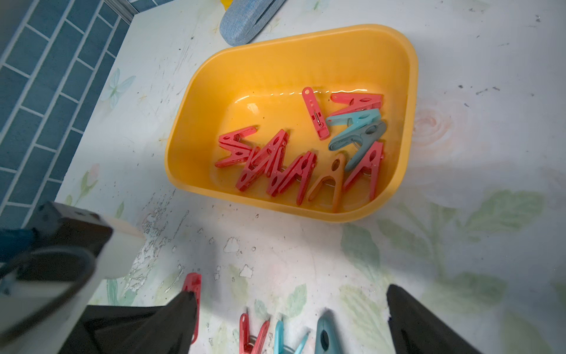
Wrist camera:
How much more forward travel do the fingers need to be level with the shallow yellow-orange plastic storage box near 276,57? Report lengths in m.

Approximately 0.20m.

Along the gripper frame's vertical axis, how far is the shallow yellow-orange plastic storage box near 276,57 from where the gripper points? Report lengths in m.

Up: 0.11m.

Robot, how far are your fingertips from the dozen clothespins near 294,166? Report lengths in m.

Approximately 0.15m.

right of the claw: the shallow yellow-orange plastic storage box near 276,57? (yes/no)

No.

